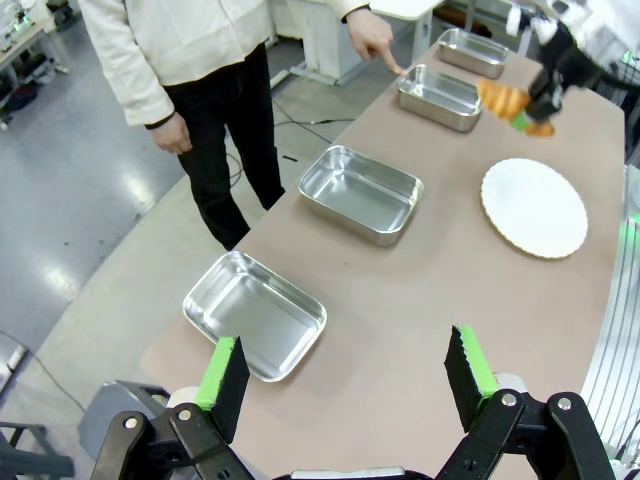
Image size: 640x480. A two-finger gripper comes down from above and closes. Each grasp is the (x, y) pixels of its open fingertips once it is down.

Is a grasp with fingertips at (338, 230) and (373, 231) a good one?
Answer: No

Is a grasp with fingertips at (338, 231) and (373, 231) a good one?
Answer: No

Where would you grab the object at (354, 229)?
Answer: [[333, 235], [341, 209]]

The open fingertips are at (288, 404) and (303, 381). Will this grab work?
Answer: No

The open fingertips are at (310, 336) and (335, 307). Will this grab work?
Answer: No

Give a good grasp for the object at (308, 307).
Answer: [[248, 286], [272, 260]]

